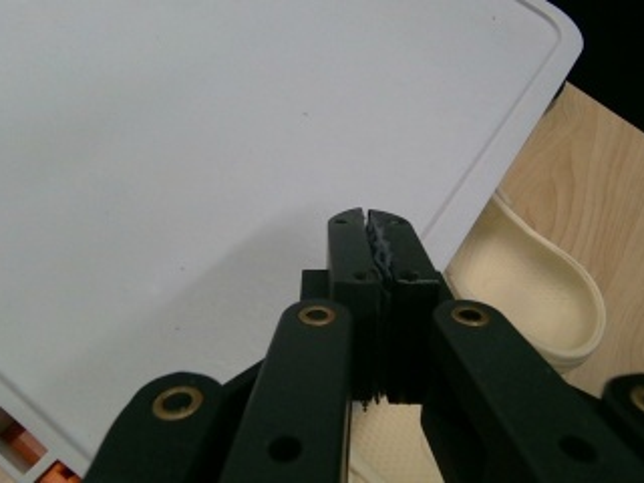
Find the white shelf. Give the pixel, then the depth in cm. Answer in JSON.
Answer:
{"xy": [145, 151], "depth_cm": 11.8}

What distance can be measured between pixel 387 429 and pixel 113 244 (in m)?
0.209

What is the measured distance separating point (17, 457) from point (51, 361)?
0.059 feet

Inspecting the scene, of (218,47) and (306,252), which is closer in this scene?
(306,252)

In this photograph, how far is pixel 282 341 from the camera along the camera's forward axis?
6.4 cm

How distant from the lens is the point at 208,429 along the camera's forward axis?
0.168 ft

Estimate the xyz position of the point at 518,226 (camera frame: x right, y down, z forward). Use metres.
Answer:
(0.160, -0.012, 0.356)

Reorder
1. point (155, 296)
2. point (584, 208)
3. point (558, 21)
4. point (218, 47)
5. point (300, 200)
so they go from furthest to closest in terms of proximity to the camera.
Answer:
point (584, 208) → point (558, 21) → point (218, 47) → point (300, 200) → point (155, 296)

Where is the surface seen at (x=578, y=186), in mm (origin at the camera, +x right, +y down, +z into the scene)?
(232, -50, 393)

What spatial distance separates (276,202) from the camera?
11.8cm

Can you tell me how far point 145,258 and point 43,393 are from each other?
34mm

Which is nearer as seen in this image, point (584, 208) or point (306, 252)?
point (306, 252)

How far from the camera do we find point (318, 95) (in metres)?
0.140

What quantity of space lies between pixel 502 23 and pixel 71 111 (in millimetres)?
166

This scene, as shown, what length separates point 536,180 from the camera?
0.385 meters

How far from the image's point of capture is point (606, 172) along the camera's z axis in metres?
0.411

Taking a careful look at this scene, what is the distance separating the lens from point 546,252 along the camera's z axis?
348 mm

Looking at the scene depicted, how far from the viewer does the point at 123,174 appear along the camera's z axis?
0.114 meters
